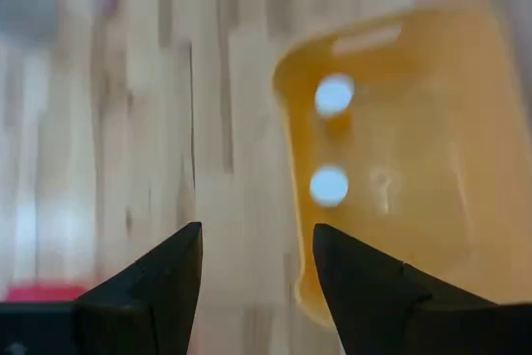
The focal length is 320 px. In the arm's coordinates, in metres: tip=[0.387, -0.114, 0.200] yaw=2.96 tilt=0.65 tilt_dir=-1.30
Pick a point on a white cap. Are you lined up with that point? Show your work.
White cap: at (329, 180)
Going straight down, the gripper lands at: (303, 246)
Error right in the image ~ 0.022 m
Error up in the image ~ 0.045 m
Image right, in the arm's axes = (cos(yaw), sin(yaw)) = (cos(2.96), sin(2.96)) = (-0.984, 0.181)
Image up, in the arm's axes = (-sin(yaw), cos(yaw)) = (-0.181, -0.984)
Move = error right * image right + error up * image up = 0.022 * (-0.984, 0.181) + 0.045 * (-0.181, -0.984) = (-0.030, -0.040) m
Goal = tip + move = (0.387, -0.114) + (-0.030, -0.040) = (0.357, -0.154) m
Length of the move = sqrt((-0.030)**2 + (-0.040)**2) = 0.050 m
Lined up (within 0.02 m)? 0.050 >= 0.02, so no
